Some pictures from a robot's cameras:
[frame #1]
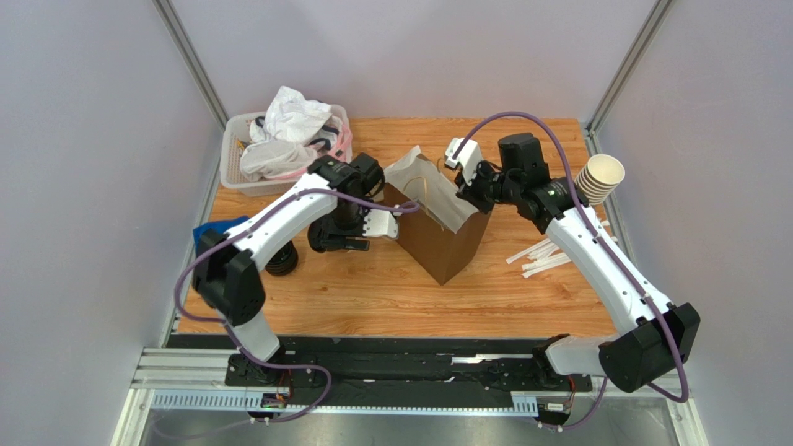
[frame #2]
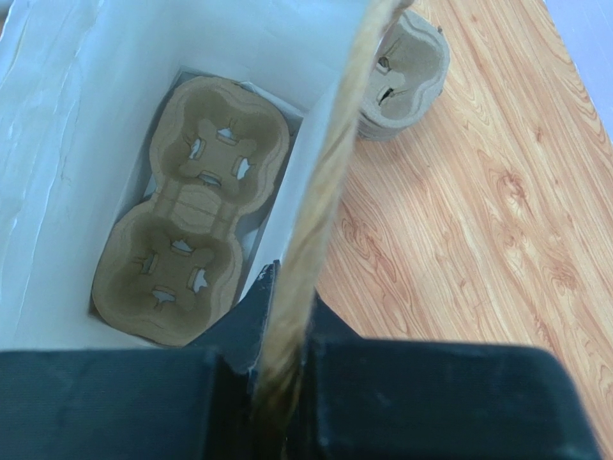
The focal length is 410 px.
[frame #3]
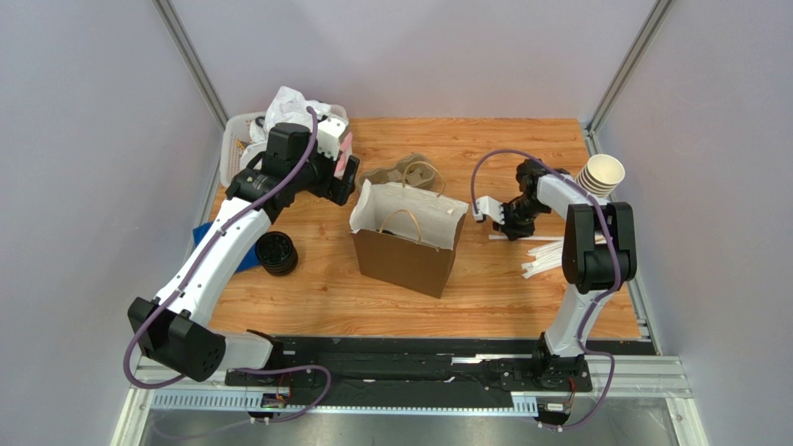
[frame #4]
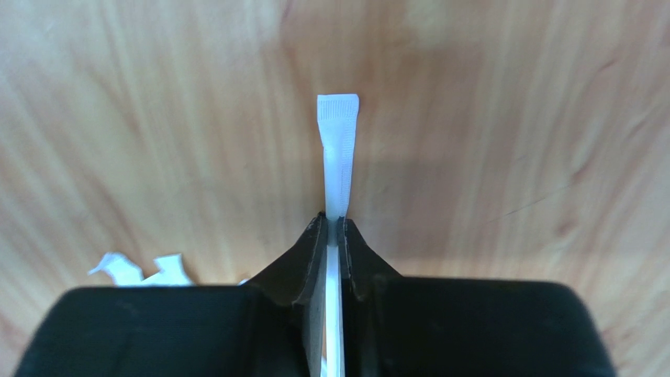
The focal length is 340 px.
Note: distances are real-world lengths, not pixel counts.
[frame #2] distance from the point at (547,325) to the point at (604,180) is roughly 7.4 inches
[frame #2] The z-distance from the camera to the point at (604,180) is 19.8 inches.
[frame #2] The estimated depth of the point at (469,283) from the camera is 17.5 inches.
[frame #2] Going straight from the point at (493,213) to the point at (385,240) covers 5.2 inches.
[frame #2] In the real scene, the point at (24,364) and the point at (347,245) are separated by 15.1 inches, point to point.
